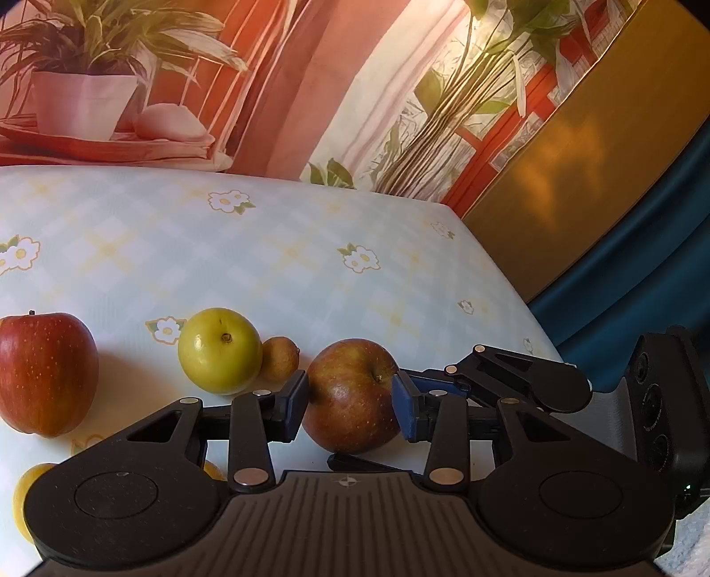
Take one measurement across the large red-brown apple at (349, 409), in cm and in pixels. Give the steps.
Real span: about 6.0 cm
Endpoints: (348, 339), (351, 453)
Apparent span = sqrt((351 - 348)^2 + (453 - 339)^2) = 114 px
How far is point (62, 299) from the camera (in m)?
0.153
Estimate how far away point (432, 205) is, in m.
0.520
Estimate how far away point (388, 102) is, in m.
0.404
